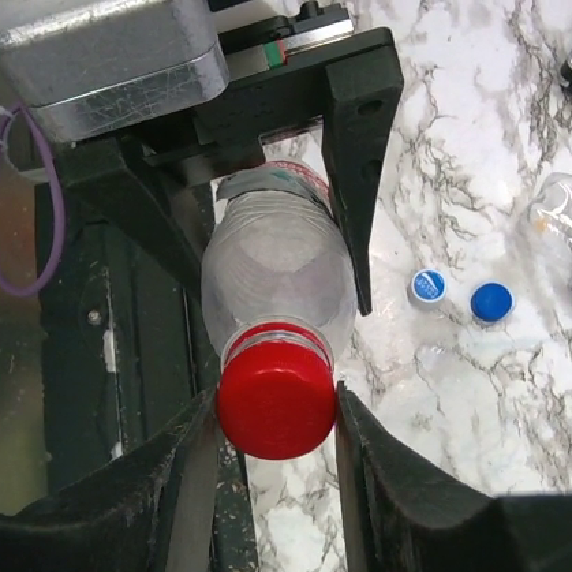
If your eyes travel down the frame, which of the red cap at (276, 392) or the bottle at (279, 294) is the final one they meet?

the red cap

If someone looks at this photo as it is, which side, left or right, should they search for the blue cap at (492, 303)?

right

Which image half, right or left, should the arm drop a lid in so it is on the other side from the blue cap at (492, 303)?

left

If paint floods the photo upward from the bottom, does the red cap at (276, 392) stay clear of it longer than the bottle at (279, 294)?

no

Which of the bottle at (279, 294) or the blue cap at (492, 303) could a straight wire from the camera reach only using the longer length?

the blue cap

